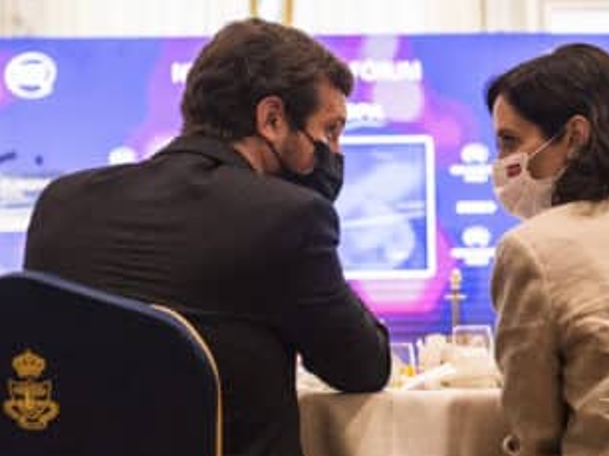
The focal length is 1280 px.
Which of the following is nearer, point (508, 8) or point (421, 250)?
point (421, 250)

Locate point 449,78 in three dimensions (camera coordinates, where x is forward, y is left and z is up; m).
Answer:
(6.05, -0.69, 0.71)

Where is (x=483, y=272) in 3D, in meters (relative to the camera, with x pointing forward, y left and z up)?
(5.92, -0.83, -0.21)

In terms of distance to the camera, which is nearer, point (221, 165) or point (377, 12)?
point (221, 165)

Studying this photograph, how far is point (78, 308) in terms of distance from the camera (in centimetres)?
136

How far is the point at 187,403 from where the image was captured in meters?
1.39

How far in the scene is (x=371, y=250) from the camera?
5.97 m

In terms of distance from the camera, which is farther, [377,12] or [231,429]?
[377,12]

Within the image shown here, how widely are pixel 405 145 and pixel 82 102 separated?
5.02 ft

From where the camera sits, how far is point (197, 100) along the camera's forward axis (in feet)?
5.95

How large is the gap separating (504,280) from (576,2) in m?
6.22

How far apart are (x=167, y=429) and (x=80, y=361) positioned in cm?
12

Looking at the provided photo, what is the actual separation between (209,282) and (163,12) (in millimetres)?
6040

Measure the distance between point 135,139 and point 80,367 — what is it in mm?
4792

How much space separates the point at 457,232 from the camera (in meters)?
5.94

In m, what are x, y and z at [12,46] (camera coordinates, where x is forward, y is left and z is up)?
(6.18, 1.36, 0.85)

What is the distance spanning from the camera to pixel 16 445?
1.40 m

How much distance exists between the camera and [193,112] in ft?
5.98

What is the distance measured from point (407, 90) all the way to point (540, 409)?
181 inches

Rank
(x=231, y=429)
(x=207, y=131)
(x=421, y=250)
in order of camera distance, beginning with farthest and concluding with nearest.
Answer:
1. (x=421, y=250)
2. (x=207, y=131)
3. (x=231, y=429)

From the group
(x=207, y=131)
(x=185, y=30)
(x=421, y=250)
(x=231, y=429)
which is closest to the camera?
(x=231, y=429)

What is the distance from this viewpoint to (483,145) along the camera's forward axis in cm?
595

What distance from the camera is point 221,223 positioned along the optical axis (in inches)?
61.0
